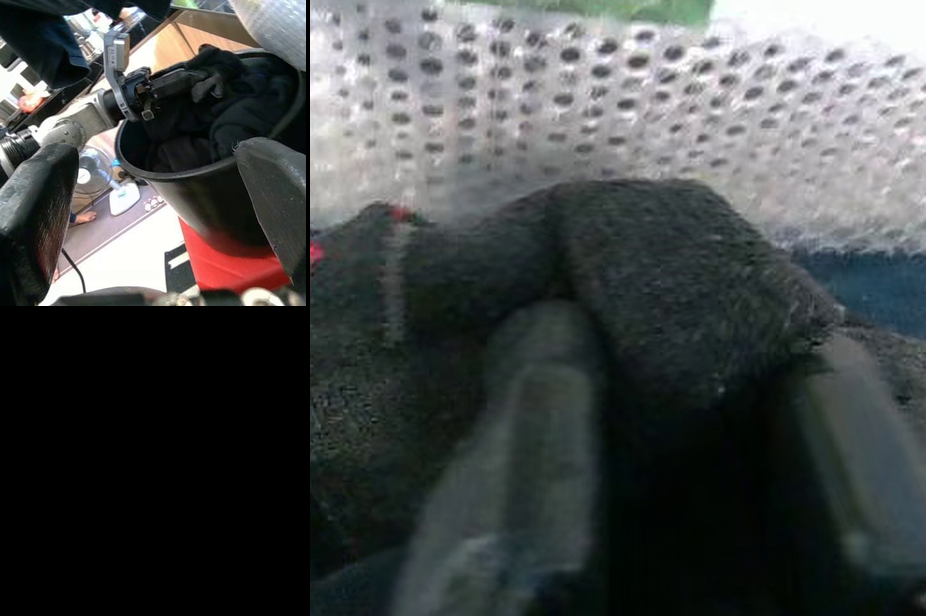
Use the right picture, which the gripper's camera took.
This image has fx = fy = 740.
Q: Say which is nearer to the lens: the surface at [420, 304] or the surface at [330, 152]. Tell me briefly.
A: I'd say the surface at [420, 304].
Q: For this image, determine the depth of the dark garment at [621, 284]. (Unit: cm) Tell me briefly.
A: Its depth is about 8.6 cm.
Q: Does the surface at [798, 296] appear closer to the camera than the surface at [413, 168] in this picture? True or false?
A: true
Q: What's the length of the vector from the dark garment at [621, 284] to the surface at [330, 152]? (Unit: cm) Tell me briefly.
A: I'd say 10.9 cm.
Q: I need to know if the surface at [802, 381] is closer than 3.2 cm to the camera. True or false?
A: false
